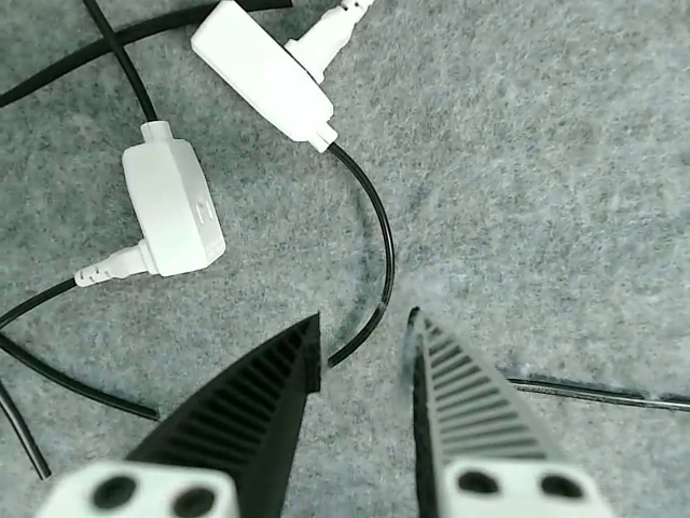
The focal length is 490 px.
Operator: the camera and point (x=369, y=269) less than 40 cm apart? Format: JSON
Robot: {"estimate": true}
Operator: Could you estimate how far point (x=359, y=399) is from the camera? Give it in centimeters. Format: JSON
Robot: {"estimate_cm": 21.8}
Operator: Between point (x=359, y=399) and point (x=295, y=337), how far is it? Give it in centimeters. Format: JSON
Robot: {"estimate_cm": 10.6}
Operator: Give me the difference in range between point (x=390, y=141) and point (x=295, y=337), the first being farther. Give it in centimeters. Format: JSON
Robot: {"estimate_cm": 6.2}
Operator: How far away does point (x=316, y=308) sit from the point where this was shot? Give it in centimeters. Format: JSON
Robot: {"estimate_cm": 20.8}
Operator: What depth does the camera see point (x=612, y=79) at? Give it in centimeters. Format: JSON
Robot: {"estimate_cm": 17.2}
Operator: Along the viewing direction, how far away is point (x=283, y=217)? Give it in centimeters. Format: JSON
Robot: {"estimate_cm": 19.8}
